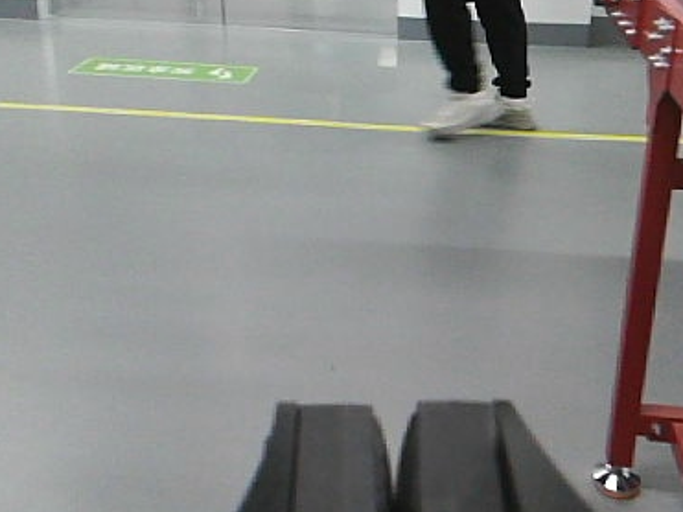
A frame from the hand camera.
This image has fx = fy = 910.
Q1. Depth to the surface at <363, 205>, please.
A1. around 8.3 ft

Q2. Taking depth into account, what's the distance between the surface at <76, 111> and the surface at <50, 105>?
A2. around 0.4 ft

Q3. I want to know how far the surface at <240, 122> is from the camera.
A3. around 10.4 ft

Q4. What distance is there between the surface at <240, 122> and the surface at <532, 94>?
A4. around 3.9 ft

